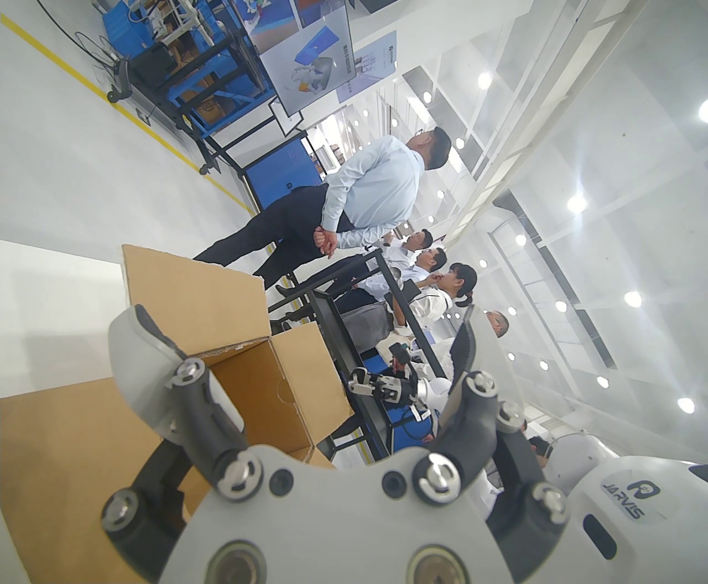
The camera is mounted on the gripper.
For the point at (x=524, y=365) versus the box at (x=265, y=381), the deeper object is the point at (x=524, y=365).
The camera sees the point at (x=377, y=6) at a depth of 2.6m.
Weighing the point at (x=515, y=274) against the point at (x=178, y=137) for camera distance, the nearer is the point at (x=178, y=137).
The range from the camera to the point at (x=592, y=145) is 3.8m.
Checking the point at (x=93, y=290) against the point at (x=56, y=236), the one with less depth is the point at (x=93, y=290).
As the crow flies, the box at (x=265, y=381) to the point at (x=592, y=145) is 5.8m.
